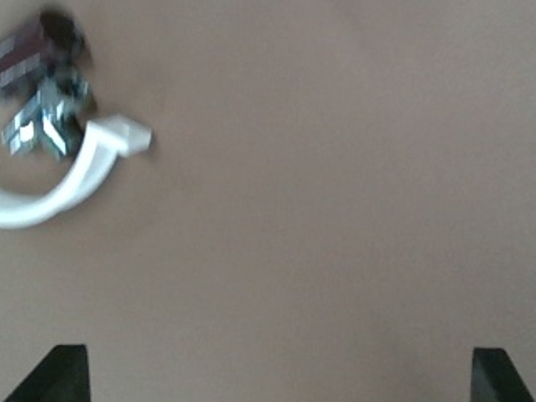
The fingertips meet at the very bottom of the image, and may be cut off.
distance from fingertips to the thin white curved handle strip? 0.211 meters.
